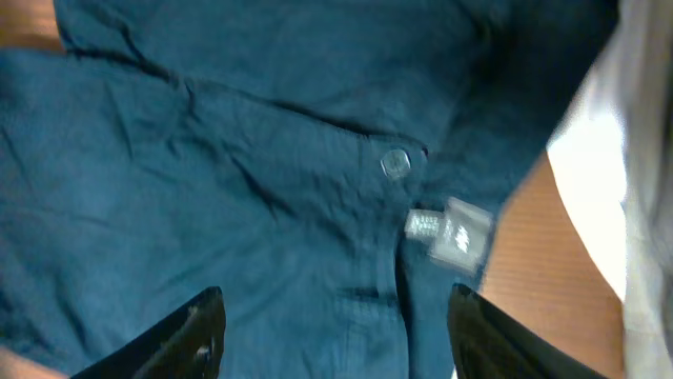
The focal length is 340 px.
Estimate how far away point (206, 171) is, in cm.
27.1
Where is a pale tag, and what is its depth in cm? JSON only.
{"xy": [450, 232], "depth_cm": 21.7}
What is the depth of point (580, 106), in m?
0.195
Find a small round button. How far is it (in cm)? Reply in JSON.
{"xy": [394, 162], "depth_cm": 23.0}
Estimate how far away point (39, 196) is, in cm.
32.2
